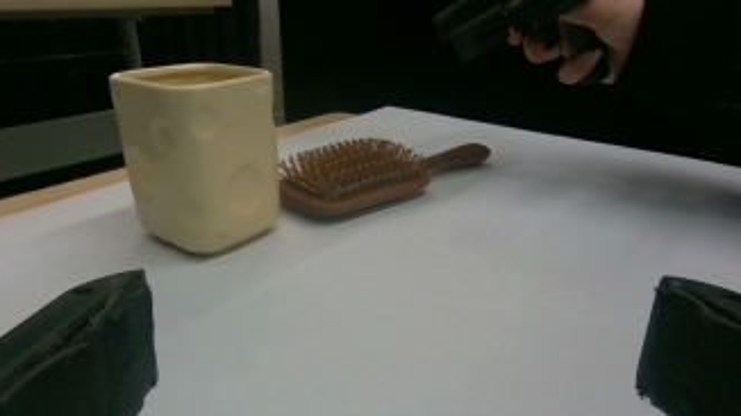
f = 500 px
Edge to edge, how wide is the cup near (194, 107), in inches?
3.9

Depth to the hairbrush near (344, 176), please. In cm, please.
39.1

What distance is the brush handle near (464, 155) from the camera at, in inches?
19.3

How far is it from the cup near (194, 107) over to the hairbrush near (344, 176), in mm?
142

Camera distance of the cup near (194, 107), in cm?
27.8

